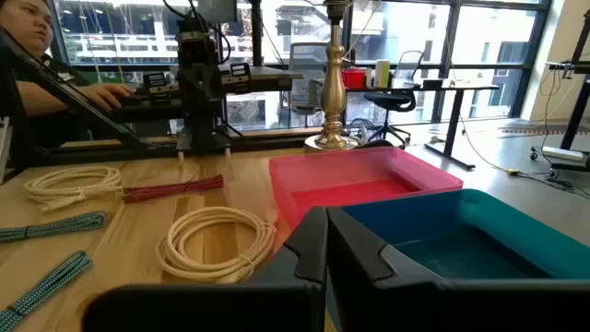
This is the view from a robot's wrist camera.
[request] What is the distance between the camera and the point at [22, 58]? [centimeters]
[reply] Roughly 56.7 cm.
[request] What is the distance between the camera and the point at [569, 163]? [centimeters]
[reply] Roughly 261.3 cm.
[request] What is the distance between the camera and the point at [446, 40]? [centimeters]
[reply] Roughly 390.0 cm.
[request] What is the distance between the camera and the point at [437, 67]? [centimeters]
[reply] Roughly 401.1 cm.
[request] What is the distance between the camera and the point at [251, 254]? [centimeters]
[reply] Roughly 36.1 cm.
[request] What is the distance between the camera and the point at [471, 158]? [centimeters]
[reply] Roughly 304.3 cm.
